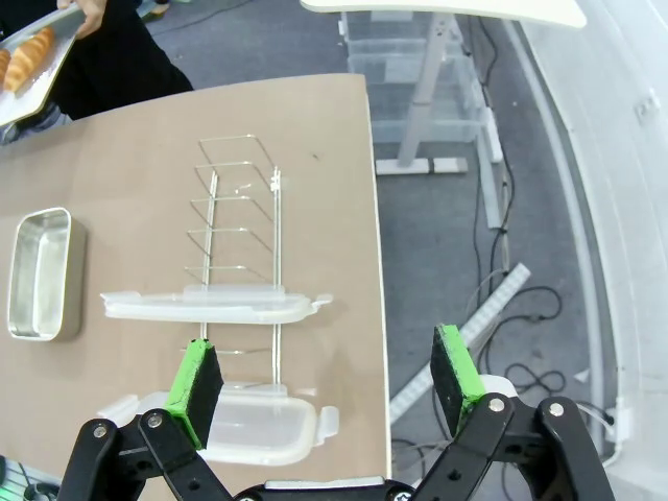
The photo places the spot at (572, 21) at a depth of 54.6 cm.
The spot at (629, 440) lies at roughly 97.5 cm from the camera.
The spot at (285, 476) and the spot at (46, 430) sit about 36.3 cm from each other.
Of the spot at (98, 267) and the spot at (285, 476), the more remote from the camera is the spot at (98, 267).
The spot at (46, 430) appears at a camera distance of 39.0 cm.
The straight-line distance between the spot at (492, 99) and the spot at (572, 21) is 123.8 cm.
